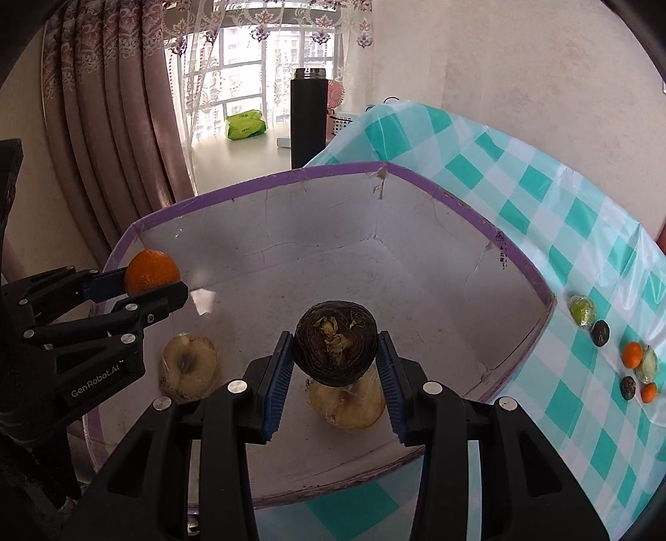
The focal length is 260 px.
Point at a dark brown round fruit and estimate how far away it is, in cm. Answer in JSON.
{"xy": [336, 333], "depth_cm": 10.8}
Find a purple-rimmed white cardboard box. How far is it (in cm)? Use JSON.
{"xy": [373, 235], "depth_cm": 35.6}
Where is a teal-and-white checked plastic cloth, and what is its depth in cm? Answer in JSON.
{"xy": [408, 134], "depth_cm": 30.3}
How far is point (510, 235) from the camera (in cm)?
31.2
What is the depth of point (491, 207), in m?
0.339
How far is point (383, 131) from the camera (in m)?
0.295
